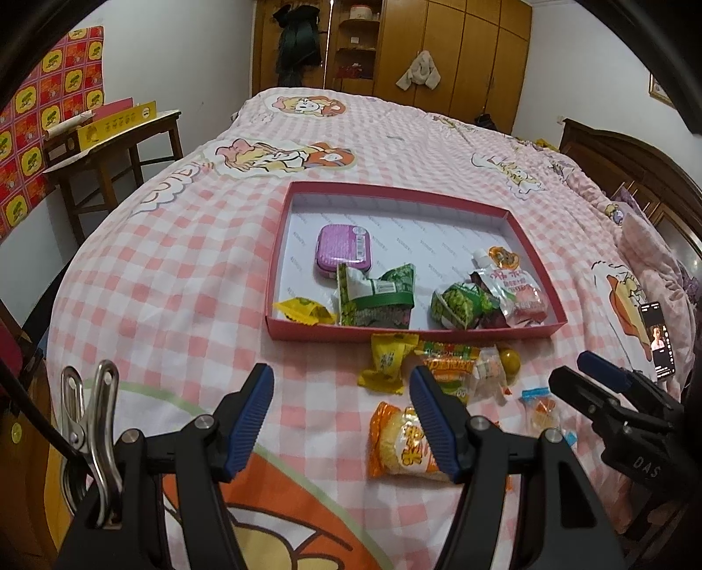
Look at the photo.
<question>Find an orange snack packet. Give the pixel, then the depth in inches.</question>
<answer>[397, 443], 5.5 in</answer>
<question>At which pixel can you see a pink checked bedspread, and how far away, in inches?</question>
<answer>[167, 281], 7.9 in</answer>
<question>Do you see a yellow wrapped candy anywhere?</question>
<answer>yes</answer>
